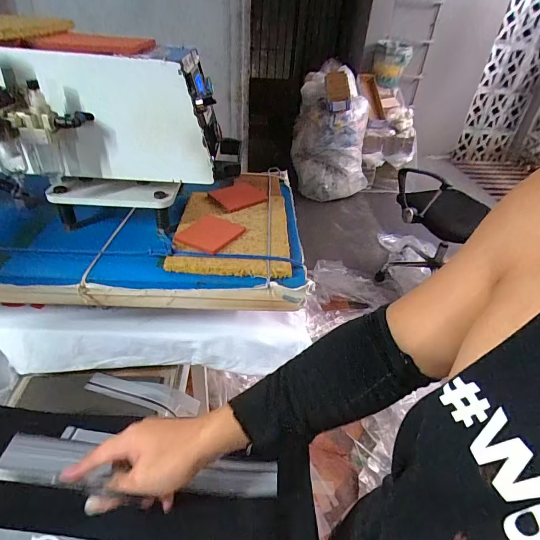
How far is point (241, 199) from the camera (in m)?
0.67
